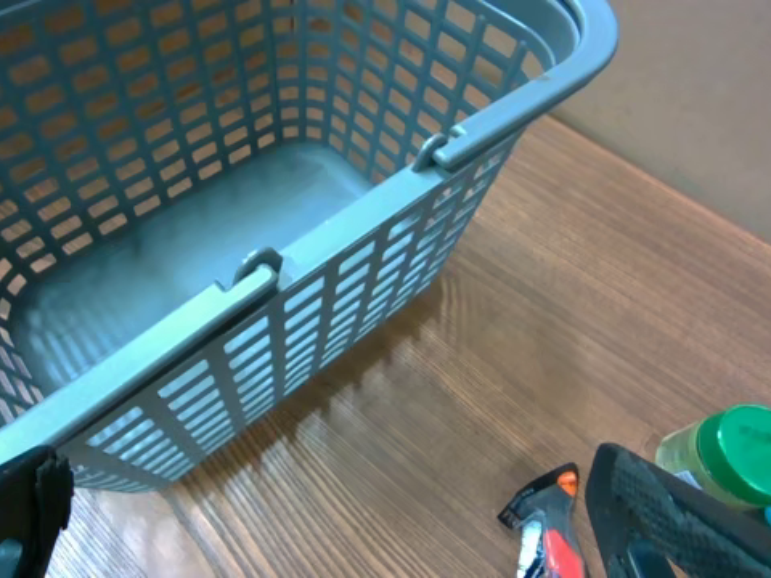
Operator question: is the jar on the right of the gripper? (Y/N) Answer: Y.
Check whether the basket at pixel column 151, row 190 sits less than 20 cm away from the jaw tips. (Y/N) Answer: N.
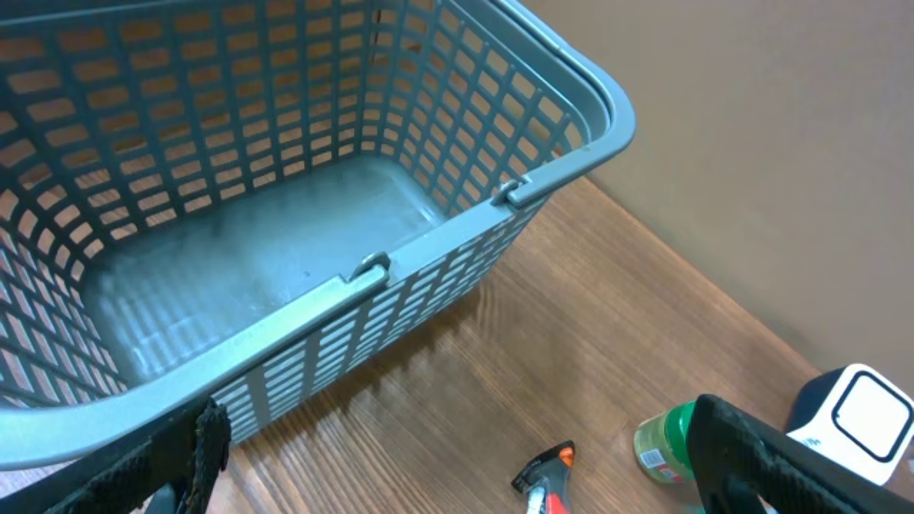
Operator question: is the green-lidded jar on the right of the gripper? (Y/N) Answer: Y.
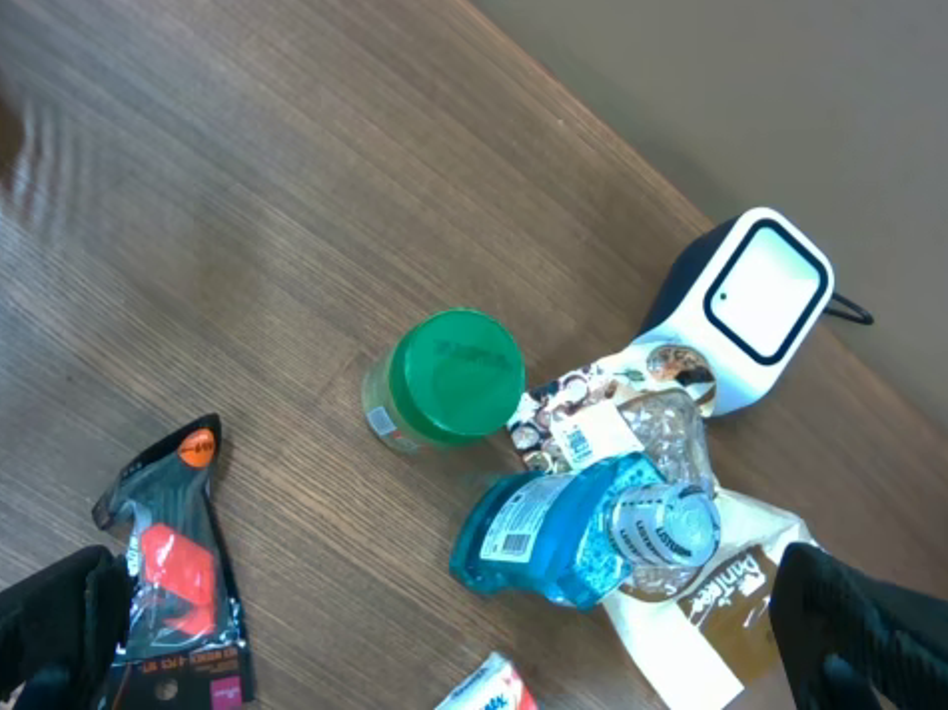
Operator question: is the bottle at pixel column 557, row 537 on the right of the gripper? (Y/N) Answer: Y.
